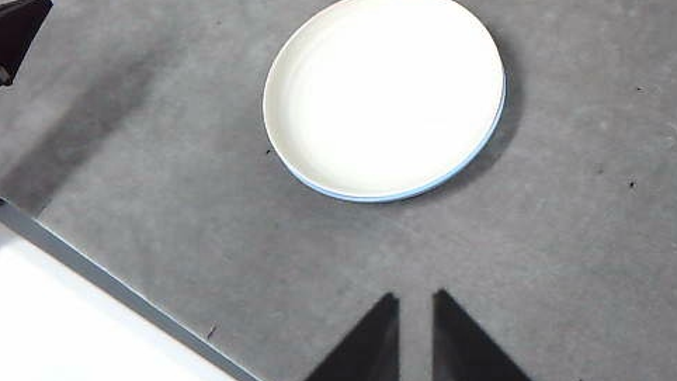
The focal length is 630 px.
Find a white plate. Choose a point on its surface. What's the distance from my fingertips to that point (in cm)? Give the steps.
Where the fingertips would meet: pixel (418, 313), depth ≈ 12.3 cm
White plate: pixel (384, 92), depth ≈ 54.6 cm
Forward = object depth − fingertip depth = 54.6 − 12.3 = 42.3 cm
Right of the fingertips ≈ -2.6 cm
Down from the fingertips ≈ -8.9 cm
Straight-line distance = √(forward² + right² + down²) = √(42.3² + (-2.6)² + (-8.9)²) = 43.3 cm
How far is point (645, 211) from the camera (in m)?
0.452
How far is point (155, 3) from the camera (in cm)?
68.1
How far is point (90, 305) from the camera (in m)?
0.506
